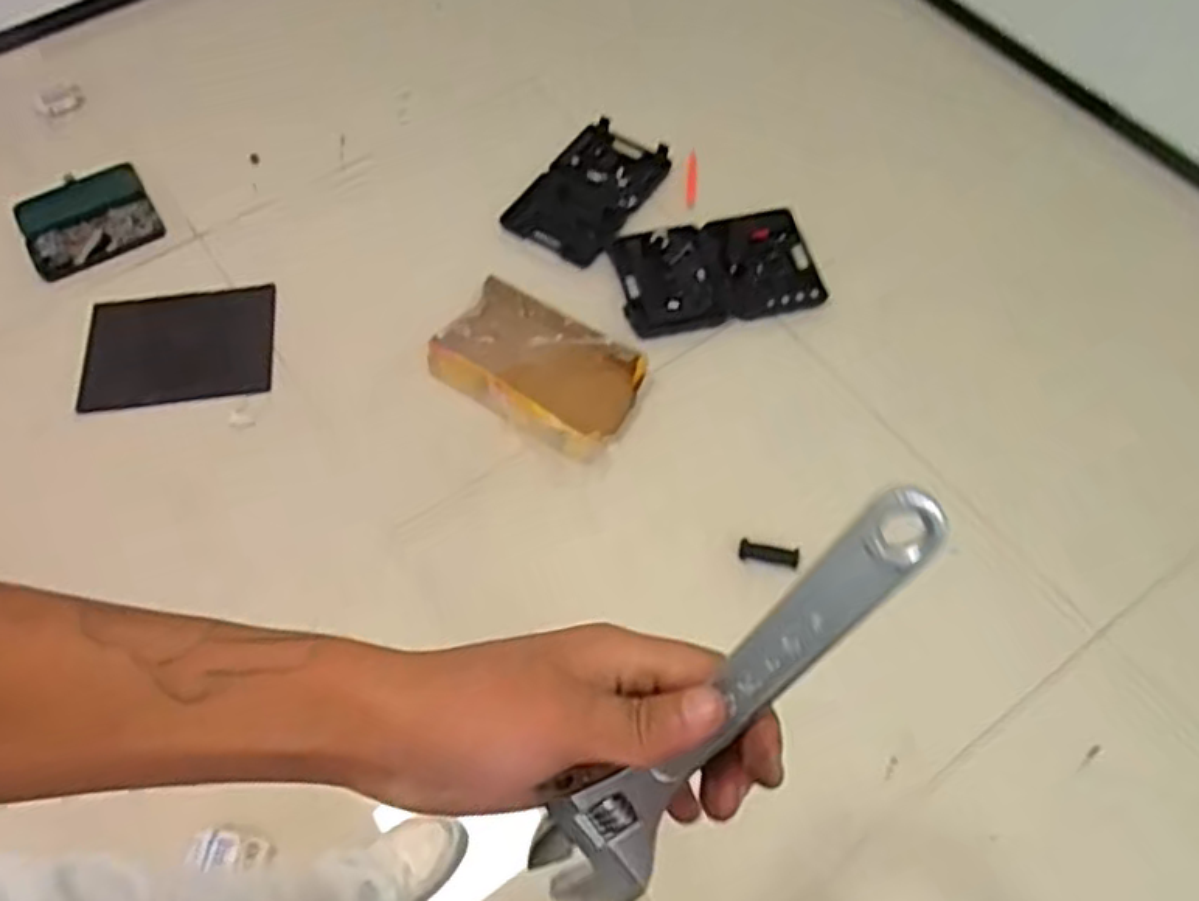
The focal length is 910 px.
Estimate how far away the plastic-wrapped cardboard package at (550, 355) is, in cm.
156.7
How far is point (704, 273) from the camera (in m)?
1.722
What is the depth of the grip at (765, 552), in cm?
146.8
